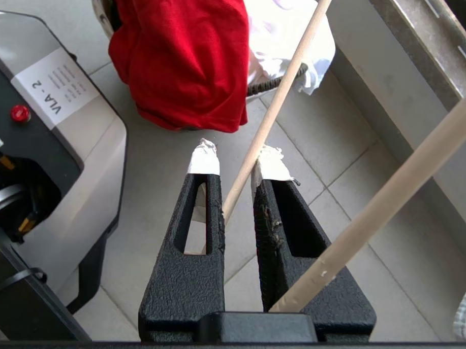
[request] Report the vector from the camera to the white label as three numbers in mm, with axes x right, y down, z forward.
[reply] -239, -130, 527
